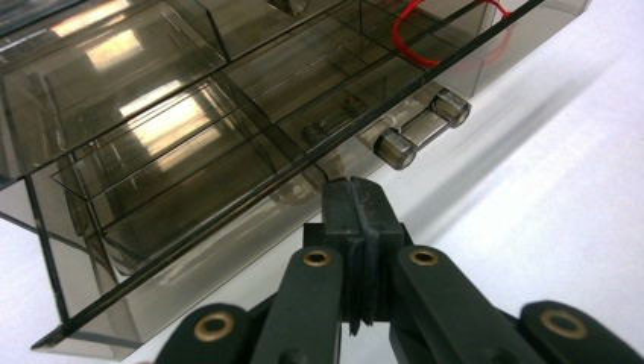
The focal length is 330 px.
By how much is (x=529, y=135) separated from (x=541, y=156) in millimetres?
13

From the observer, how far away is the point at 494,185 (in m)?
0.15

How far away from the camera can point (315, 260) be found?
2.78 inches

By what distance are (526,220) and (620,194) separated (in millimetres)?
43

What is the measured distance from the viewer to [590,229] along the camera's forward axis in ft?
0.44

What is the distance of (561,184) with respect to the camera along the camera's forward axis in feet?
0.48

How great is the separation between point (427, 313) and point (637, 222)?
0.447ft

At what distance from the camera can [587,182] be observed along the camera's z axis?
0.15 meters

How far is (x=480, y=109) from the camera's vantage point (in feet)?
0.58

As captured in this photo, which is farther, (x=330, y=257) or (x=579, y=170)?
(x=579, y=170)

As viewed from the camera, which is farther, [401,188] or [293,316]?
[401,188]

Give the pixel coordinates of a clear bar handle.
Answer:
(421, 129)

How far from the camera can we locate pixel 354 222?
0.268 ft

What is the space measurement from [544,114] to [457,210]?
0.249ft

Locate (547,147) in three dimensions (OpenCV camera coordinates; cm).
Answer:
(10.9, -1.7, 15.9)

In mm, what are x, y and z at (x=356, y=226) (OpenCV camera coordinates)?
(8, 11, 80)

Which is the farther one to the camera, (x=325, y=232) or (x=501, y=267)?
(x=501, y=267)

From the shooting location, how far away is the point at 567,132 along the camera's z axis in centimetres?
16.2
